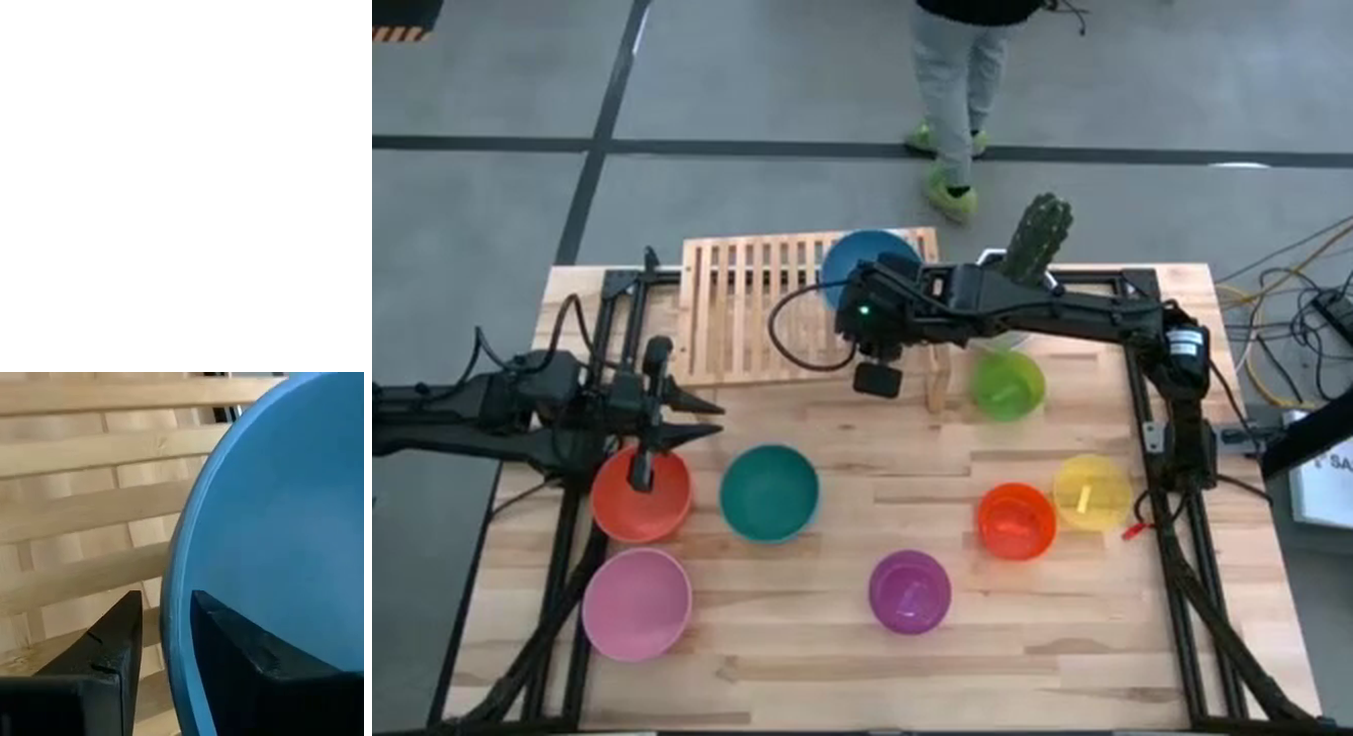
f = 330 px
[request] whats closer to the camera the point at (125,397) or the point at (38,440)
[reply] The point at (38,440)
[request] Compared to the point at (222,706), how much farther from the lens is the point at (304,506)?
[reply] 6 centimetres
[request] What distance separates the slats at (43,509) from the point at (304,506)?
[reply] 11 centimetres
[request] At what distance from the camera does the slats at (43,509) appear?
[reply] 13 centimetres
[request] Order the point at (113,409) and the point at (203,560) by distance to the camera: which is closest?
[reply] The point at (203,560)
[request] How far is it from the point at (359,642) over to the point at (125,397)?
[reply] 15 centimetres
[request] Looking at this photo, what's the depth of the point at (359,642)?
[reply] 15 centimetres
